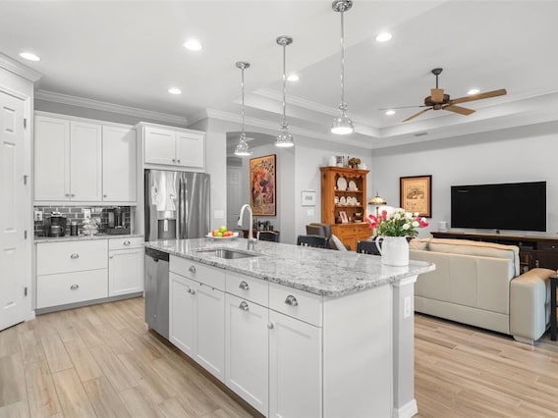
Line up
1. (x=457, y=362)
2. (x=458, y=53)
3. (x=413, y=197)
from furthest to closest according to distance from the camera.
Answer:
(x=413, y=197)
(x=458, y=53)
(x=457, y=362)

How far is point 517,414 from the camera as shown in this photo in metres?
2.09

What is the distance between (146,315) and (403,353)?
252 centimetres

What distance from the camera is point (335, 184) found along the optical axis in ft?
23.2

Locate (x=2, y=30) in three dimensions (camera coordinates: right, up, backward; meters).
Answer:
(-2.36, 1.52, -2.91)

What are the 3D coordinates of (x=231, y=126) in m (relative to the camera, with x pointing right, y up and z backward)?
(-0.76, 1.32, -5.45)

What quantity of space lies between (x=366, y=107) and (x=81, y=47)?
4.29 m

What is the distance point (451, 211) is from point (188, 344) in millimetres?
5921

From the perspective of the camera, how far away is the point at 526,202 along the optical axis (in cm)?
589

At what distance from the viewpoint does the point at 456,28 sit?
3242 millimetres

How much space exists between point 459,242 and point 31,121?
4909mm

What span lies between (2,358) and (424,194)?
7.19 metres

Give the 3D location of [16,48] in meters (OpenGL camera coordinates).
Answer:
(-2.48, 1.52, -3.23)

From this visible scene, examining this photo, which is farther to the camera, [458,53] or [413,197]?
[413,197]

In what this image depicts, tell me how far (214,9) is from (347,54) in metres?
1.71

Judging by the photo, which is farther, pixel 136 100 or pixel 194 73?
pixel 136 100

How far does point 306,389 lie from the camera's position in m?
1.66

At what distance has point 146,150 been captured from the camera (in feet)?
15.4

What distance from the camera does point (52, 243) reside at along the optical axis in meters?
4.05

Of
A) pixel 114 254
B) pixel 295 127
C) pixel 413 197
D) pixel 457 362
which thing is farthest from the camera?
pixel 413 197

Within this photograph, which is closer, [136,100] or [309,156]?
[136,100]

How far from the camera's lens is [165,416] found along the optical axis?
2.07 metres

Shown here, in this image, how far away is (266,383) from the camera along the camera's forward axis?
1890 millimetres
